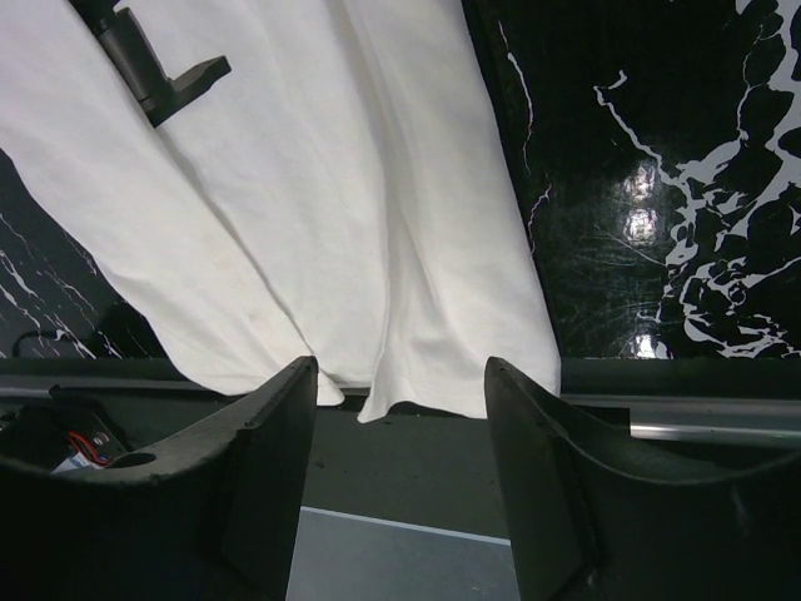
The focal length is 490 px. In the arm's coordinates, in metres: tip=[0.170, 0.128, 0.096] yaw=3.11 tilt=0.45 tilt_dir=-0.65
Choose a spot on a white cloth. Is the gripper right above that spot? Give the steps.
White cloth: at (321, 209)
Going straight down, the gripper lands at: (468, 251)
Gap right in the image ≈ -0.074 m
Gap up in the image ≈ 0.006 m
Image right, in the arm's axes = (cos(yaw), sin(yaw)) = (cos(3.11), sin(3.11)) = (-1.000, 0.032)
Image up, in the arm's axes = (-sin(yaw), cos(yaw)) = (-0.032, -1.000)
Move = gap right * image right + gap up * image up = -0.074 * (-1.000, 0.032) + 0.006 * (-0.032, -1.000) = (0.074, -0.008) m
New position = tip + move = (0.170, 0.128) + (0.074, -0.008) = (0.244, 0.120) m
Distance to move = sqrt(0.074^2 + (-0.008)^2) = 0.074 m
Lined up (within 0.02 m)? 0.074 >= 0.02, so no
